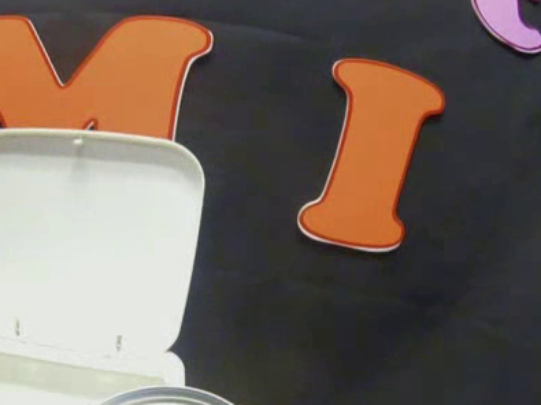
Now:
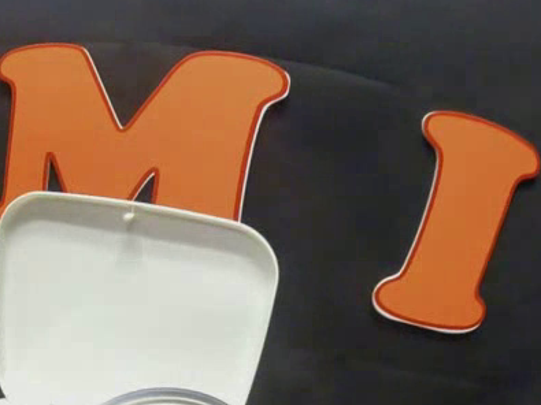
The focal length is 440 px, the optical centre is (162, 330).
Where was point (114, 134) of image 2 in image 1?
[56, 91]
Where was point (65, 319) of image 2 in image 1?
[29, 241]
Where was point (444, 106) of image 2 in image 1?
[353, 54]
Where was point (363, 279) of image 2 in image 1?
[287, 205]
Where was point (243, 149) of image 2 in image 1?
[172, 99]
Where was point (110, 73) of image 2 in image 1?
[51, 39]
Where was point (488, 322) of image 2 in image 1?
[407, 241]
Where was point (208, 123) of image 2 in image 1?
[140, 78]
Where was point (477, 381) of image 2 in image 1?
[404, 297]
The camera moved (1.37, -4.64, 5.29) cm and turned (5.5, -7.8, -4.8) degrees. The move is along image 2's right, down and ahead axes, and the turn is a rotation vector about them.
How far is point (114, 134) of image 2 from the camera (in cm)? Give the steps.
Match in image 1: (56, 91)
Lens distortion: too large to triangulate
Depth ~ 45.4 cm
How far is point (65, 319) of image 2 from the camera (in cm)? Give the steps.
Match in image 1: (29, 241)
Lens distortion: too large to triangulate
Depth ~ 30.3 cm
